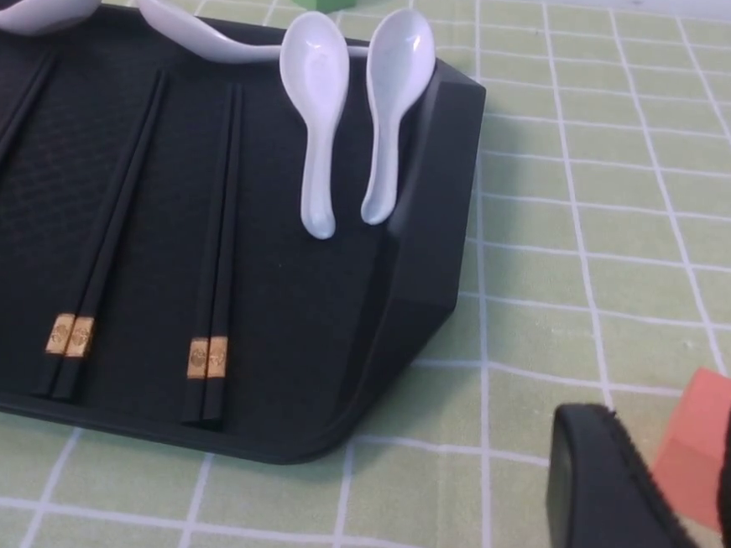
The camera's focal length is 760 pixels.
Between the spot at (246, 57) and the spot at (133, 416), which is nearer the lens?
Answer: the spot at (133, 416)
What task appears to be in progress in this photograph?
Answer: The task appears to be sorting or arranging utensils in a tray.
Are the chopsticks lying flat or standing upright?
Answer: Lying flat.
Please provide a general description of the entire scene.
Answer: A black tray holding pairs of dark chopsticks and several white spoons rests on a green cloth with a white grid pattern. A reddish block lies at the right, partly hidden by a dark gripper finger, and part of a green object is visible at the top edge.
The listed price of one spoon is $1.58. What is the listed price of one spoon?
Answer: $1.58
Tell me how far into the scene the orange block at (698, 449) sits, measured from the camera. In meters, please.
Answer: 0.283m
